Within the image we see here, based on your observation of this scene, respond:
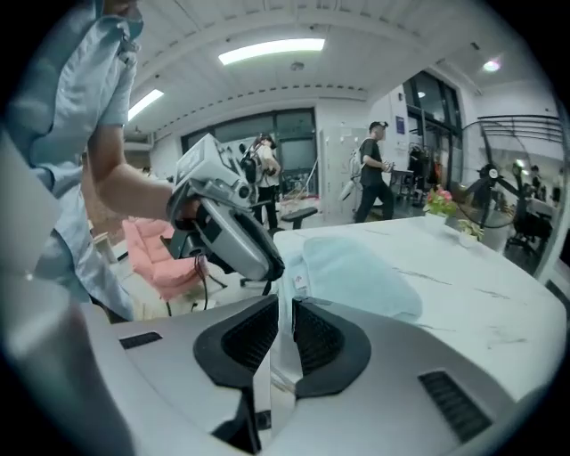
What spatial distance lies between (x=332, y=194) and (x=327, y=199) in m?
0.151

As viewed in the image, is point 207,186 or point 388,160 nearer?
point 207,186

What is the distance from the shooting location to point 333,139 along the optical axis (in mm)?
2161

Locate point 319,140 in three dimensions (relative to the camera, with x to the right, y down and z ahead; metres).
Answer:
(0.718, -1.991, 2.588)

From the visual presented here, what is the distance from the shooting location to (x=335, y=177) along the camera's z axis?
2440 millimetres

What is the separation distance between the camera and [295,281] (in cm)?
24.3

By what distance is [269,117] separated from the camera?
8.581 ft

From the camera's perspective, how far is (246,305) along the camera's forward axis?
8.8cm

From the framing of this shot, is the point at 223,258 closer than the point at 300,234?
Yes

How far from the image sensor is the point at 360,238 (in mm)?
364

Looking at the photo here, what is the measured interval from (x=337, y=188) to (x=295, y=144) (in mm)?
1477

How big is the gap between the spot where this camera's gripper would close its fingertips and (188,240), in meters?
0.126

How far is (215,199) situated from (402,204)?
3588mm

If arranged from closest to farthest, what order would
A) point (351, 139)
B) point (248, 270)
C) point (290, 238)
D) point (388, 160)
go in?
1. point (248, 270)
2. point (290, 238)
3. point (351, 139)
4. point (388, 160)

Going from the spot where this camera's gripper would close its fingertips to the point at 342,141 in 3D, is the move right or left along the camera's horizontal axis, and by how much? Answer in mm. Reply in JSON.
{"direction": "right", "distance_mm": 1058}

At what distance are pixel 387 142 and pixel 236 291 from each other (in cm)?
401.4

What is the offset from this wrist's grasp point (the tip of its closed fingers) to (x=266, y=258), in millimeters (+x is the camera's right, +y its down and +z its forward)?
(-11, -28, 12)

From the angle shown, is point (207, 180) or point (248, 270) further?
point (207, 180)

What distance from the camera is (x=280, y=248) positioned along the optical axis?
1.148 feet

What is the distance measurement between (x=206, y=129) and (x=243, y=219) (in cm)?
415.5

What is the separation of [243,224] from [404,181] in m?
4.040

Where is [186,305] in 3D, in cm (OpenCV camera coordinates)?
(-92.4, 69.4, 98.3)

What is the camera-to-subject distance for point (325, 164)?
237.9 centimetres

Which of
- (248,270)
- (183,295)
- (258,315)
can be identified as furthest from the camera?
(183,295)

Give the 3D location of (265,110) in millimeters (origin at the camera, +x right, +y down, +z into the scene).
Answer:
(-477, -2773, 2486)

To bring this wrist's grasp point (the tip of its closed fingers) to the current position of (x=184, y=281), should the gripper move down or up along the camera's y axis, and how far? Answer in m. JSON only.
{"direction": "down", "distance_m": 0.339}

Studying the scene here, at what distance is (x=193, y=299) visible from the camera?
1.054 metres
